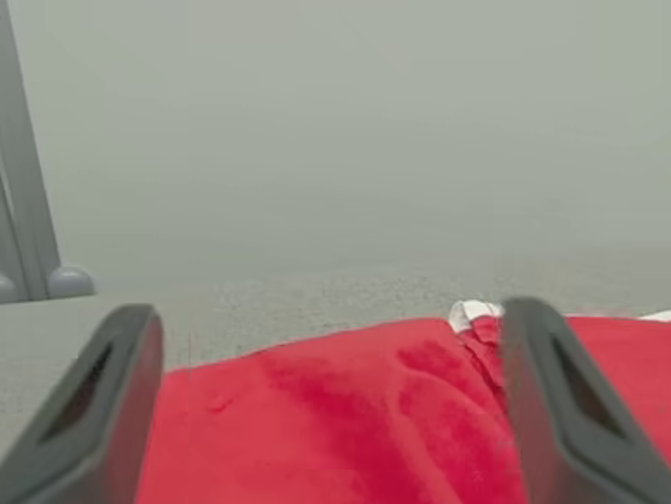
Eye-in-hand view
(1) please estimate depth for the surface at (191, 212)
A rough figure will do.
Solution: Close to 773mm.
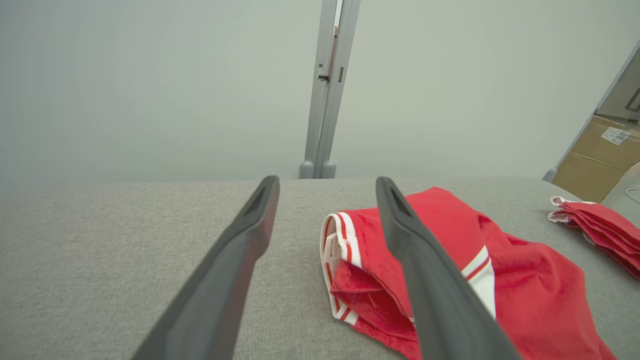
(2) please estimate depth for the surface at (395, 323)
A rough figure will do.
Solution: Close to 191mm.
